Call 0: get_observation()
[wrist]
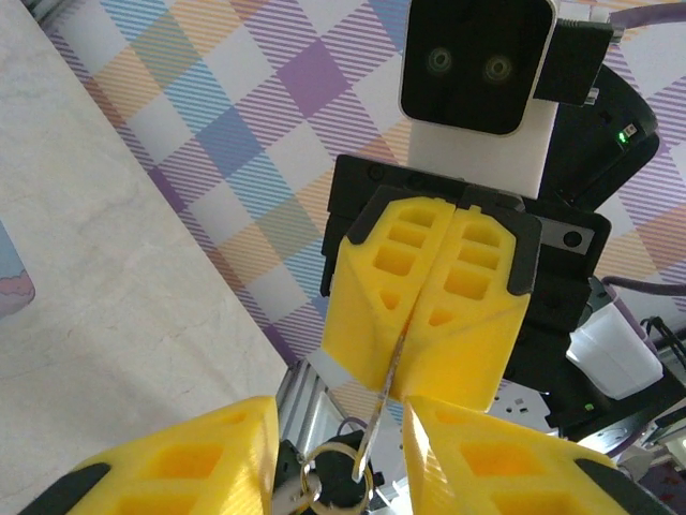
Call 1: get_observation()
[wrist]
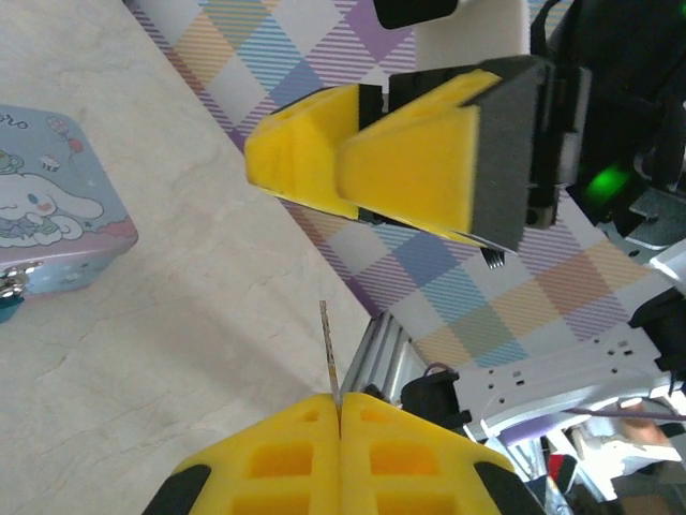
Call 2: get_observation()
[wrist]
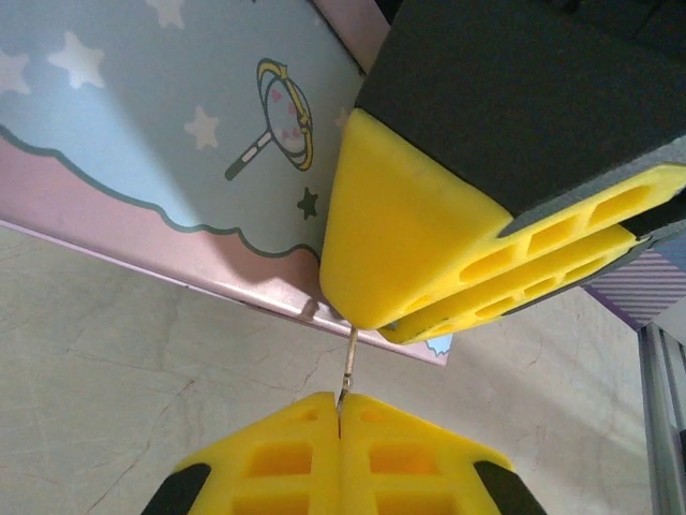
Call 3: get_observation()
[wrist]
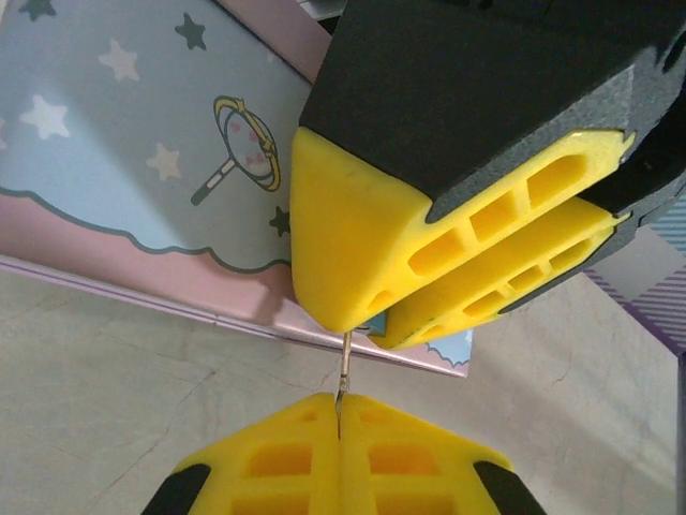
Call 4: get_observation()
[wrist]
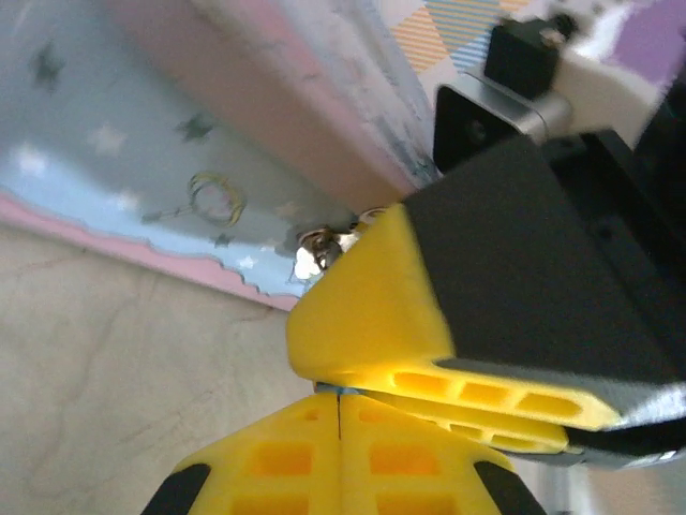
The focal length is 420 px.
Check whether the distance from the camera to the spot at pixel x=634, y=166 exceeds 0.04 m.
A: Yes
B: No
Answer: A
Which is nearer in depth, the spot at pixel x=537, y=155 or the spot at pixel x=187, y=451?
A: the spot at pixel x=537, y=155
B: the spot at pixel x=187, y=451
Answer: A
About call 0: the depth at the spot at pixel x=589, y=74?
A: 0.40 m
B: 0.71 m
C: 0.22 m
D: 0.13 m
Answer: D
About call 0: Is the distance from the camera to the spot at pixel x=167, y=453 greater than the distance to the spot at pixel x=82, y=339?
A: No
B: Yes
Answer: A
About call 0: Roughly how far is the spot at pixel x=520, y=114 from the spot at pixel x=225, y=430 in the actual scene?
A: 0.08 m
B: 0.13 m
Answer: B
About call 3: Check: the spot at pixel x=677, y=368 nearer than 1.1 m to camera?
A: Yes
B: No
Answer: A
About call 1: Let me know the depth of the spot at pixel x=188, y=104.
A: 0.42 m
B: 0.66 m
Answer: B
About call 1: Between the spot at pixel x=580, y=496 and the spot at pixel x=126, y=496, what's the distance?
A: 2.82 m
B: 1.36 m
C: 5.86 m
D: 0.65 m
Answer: B
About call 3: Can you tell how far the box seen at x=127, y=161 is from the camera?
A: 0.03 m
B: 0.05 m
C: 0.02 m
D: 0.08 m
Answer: D
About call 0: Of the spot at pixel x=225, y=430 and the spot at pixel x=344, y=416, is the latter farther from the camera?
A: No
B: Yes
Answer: B
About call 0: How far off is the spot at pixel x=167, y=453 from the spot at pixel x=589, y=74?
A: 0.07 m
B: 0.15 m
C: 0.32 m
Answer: B
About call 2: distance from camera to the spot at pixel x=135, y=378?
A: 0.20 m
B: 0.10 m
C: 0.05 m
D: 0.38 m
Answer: A
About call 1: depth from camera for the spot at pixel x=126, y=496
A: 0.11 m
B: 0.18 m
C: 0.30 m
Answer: C
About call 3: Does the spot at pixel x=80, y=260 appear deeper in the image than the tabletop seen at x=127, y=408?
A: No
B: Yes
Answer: A
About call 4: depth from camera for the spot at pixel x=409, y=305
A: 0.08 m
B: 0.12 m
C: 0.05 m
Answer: A
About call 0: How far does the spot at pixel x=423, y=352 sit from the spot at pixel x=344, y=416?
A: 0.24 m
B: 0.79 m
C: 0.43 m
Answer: B
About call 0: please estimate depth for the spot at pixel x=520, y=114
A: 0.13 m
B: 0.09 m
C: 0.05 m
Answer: A
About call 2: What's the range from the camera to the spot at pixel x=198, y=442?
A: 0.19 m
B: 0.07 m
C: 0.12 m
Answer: A
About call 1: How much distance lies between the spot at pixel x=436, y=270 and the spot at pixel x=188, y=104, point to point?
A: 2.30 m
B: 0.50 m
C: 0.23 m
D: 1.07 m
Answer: B
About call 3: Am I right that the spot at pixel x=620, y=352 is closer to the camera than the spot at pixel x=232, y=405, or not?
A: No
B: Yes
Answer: A
